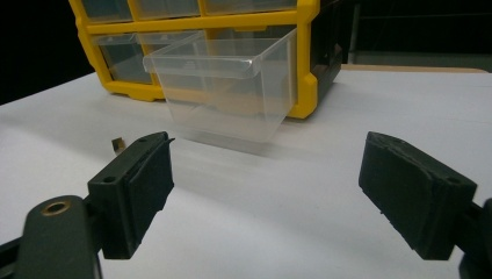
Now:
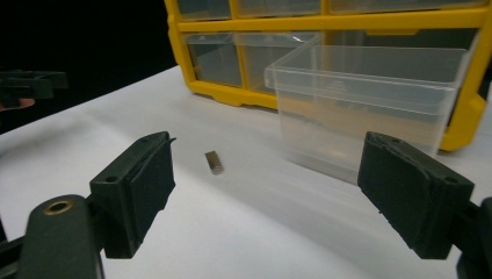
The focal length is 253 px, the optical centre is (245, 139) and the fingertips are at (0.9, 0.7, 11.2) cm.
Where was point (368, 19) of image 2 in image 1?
[232, 18]
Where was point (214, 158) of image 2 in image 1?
[120, 143]
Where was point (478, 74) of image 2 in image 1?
[305, 58]
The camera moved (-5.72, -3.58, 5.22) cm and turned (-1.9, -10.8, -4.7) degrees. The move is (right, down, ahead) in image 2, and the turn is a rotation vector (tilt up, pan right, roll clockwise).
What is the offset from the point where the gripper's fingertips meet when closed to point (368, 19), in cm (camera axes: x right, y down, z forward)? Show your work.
Same point in image 1: (232, 18)
Lens distortion: small
Corrected for the turn = (232, 18) rotated by (1.9, 10.8, 4.7) degrees = (291, 7)
Parallax in x = 291 - 368 = -77 px
Pixels from centre = 291 - 245 = 46 px
Depth = (focal length * move right - pixels from centre * move ahead) / parallax = (253 * (-5.72) - 46 * 5.22) / (-77) = (-1447.16 - 240.12) / (-77) = -1687.28 / (-77) = 21.9 cm
Right of the camera = (x - centre x) * depth / focal length = (368 - 245) * 21.9 / 253 = 10.6 cm
Down from the camera = (y - centre y) * depth / focal length = (19 - 139) * 21.9 / 253 = -10.4 cm
From the fingertips = (right, down, depth) - fingertips = (10.6, -10.4, 21.9) - (0.9, 0.7, 11.2) = (9.7, -11.1, 10.7) cm
Between the fingers? no
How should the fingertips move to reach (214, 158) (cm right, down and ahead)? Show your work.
Same point in image 1: (120, 143)
Lens distortion: small
Corrected for the turn = (120, 143) rotated by (1.9, 10.8, 4.7) degrees = (175, 127)
Parallax in x = 175 - 214 = -39 px
Pixels from centre = 175 - 245 = -70 px
Depth = (focal length * move right - pixels from centre * move ahead) / parallax = (253 * (-5.72) - (-70) * 5.22) / (-39) = (-1447.16 - (-365.4)) / (-39) = -1081.76 / (-39) = 27.7 cm
Right of the camera = (x - centre x) * depth / focal length = (214 - 245) * 27.7 / 253 = -3.4 cm
Down from the camera = (y - centre y) * depth / focal length = (158 - 139) * 27.7 / 253 = 2.1 cm
From the fingertips = (right, down, depth) - fingertips = (-3.4, 2.1, 27.7) - (0.9, 0.7, 11.2) = (-4.3, 1.4, 16.5) cm
Between the fingers? no
